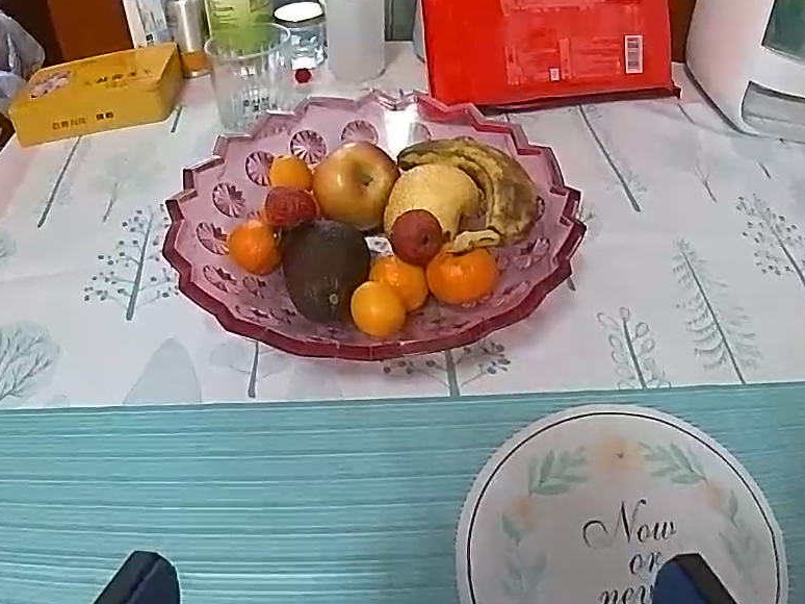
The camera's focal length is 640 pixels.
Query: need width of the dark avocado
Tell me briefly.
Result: Best guess: 5.4cm.
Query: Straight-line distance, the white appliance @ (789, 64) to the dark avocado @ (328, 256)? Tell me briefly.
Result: Roughly 51.9cm in a straight line.
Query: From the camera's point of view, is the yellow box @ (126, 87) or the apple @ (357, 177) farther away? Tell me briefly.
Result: Looks like the yellow box.
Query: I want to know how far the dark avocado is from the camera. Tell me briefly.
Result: About 39.1cm.
